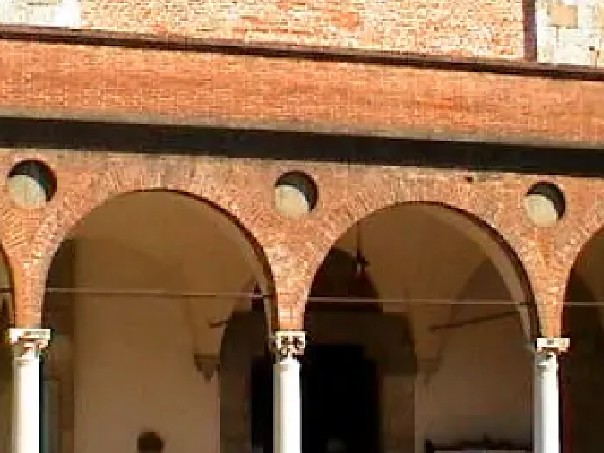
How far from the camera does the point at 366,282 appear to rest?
21534 millimetres

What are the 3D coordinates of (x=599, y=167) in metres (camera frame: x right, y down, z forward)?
(3.10, -0.62, 18.80)

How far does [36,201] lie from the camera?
670 inches

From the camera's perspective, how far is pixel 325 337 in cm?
2155

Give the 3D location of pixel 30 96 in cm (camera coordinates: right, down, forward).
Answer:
(-260, -124, 1725)

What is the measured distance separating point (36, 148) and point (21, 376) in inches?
84.6

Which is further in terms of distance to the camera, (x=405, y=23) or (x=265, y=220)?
(x=405, y=23)

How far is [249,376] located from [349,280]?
172 centimetres

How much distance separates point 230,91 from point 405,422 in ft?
18.3

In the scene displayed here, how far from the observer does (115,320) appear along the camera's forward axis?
20.5m

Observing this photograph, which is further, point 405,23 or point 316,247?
point 405,23

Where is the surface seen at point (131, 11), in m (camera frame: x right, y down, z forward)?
(-2.01, -2.53, 21.17)

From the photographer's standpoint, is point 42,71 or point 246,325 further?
point 246,325

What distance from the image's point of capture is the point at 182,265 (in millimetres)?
20289

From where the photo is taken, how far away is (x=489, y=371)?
22.0 m

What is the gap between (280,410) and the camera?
692 inches

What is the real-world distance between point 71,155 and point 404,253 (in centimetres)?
547

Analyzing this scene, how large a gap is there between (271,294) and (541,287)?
9.33 feet

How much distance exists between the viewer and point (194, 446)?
20.7 metres

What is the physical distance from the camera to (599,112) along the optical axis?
19146mm

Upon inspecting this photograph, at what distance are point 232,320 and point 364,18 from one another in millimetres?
4166
